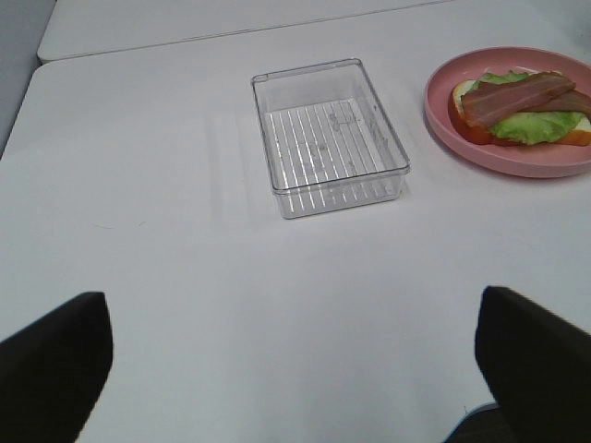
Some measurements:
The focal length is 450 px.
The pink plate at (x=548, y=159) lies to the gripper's right.
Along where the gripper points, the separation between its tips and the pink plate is 355 mm.
